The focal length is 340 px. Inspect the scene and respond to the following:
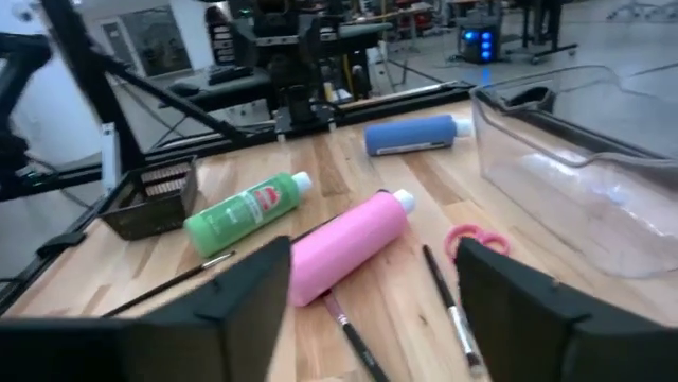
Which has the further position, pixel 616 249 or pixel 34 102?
pixel 34 102

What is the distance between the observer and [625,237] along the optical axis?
0.305 metres

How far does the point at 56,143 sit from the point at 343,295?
4576 millimetres

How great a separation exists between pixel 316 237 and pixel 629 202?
31.6 cm

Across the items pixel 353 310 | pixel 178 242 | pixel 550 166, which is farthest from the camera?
pixel 178 242

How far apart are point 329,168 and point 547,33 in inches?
188.04

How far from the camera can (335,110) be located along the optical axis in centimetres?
74.7

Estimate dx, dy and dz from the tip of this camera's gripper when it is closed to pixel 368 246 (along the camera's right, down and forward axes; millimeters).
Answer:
(17, 32, 212)

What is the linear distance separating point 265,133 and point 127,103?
26.6cm

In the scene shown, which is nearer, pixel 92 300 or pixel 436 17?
pixel 92 300

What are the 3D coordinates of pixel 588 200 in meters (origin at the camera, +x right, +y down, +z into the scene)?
(0.243, 0.008, 0.332)

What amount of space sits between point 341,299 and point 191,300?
0.251 metres

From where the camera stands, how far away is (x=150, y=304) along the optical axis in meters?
0.342

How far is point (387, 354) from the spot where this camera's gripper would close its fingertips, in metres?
0.171

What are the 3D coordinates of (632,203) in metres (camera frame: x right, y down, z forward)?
(0.293, 0.011, 0.340)

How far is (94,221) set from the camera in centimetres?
53.4

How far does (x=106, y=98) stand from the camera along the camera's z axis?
0.639m

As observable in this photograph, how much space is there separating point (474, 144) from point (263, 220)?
0.341m

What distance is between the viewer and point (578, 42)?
14.435 feet

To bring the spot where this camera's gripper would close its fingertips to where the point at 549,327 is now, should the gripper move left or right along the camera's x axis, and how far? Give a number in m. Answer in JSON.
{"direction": "right", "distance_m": 0.028}

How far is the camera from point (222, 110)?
1.091 m

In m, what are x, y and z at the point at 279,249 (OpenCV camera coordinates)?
(-0.016, 0.016, 0.092)

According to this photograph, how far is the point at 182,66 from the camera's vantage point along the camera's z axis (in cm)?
460.0

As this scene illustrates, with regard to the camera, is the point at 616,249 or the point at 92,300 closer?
the point at 616,249

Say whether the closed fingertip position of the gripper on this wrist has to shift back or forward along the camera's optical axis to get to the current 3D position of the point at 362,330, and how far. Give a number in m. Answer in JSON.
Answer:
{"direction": "forward", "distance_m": 0.160}

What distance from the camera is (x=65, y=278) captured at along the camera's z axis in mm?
408

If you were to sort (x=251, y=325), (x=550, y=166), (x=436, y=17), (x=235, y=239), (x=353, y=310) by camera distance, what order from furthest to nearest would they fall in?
(x=436, y=17), (x=235, y=239), (x=550, y=166), (x=353, y=310), (x=251, y=325)
